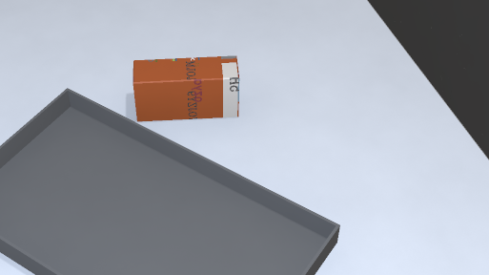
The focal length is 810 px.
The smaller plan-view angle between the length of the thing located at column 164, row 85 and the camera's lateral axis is 5°.
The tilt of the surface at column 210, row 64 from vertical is 90°.
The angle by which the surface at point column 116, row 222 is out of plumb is 90°.
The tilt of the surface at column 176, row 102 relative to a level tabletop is 90°.
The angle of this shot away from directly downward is 43°.
